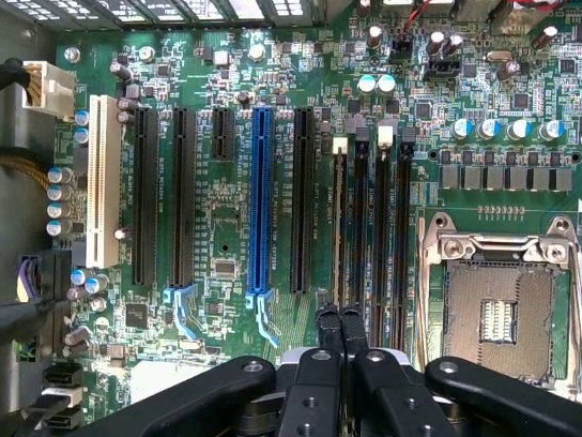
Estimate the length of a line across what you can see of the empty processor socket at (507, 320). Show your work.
Real span ≈ 4.8 cm
Edges: (446, 318), (550, 322)
Span in pixels = √((550 - 446)² + (322 - 318)²) = 104 px
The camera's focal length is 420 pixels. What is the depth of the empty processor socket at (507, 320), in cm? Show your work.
Depth = focal length × real span / span in pixels = 420 × 4.8 / 104 = 19.4 cm
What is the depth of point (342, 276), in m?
0.208
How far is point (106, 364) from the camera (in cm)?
22.4
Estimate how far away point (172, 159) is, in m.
0.211
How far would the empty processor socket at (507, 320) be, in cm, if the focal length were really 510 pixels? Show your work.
Depth = focal length × real span / span in pixels = 510 × 4.8 / 104 = 23.5 cm
